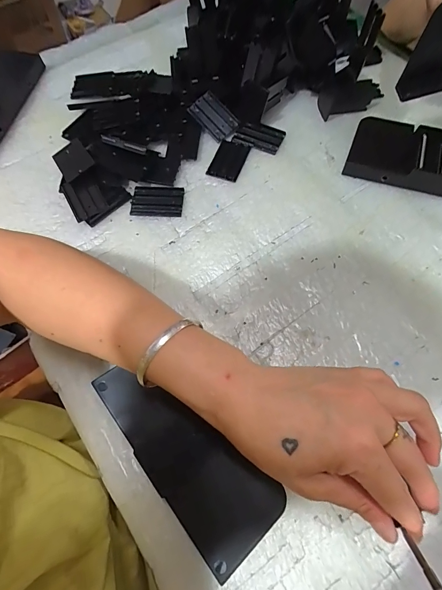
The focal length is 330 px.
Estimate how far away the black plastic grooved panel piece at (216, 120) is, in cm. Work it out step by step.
Edge pixels: (197, 99), (231, 136)
Real size ≈ 5.9 cm
Size in pixels = √((231 − 197)² + (136 − 99)²) = 50 px
Distance from the camera = focal length × real size / size in pixels = 330 × 5.9 / 50 = 38.9 cm
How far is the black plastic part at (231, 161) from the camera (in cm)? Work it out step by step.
Edge pixels: (236, 143), (220, 178)
Real size ≈ 4.4 cm
Size in pixels = √((236 − 220)² + (178 − 143)²) = 38 px
Distance from the camera = focal length × real size / size in pixels = 330 × 4.4 / 38 = 38.2 cm
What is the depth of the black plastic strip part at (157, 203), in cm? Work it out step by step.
Edge pixels: (131, 200), (183, 202)
Real size ≈ 5.5 cm
Size in pixels = √((183 − 131)² + (202 − 200)²) = 52 px
Distance from the camera = focal length × real size / size in pixels = 330 × 5.5 / 52 = 34.9 cm
